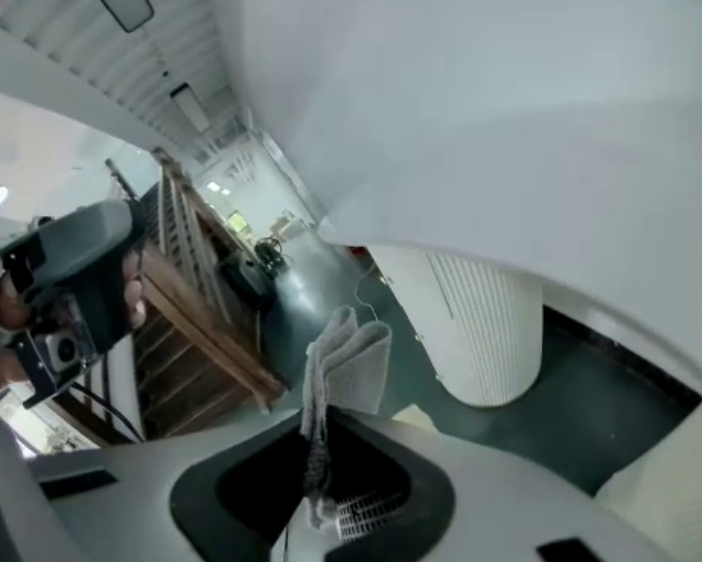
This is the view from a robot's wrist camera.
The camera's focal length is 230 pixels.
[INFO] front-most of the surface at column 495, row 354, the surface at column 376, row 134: The surface at column 495, row 354
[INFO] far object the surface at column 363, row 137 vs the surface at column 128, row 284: The surface at column 363, row 137
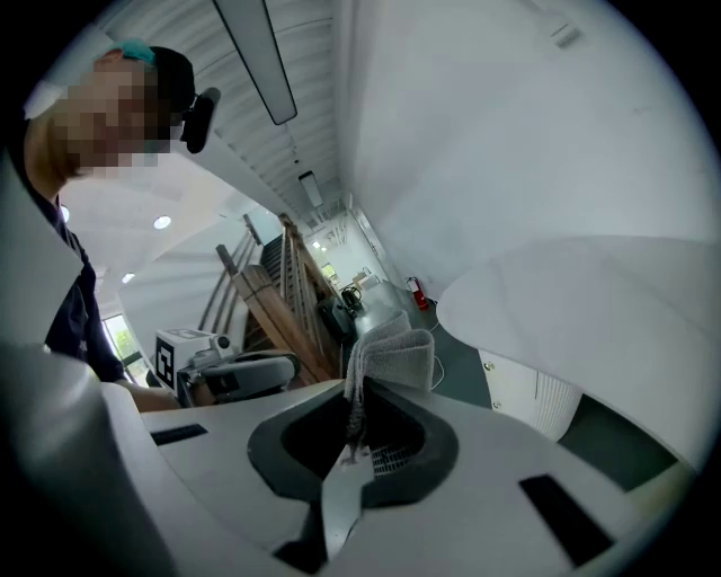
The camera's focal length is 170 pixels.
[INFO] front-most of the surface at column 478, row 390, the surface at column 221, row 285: The surface at column 478, row 390
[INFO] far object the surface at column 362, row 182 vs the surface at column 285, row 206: The surface at column 285, row 206
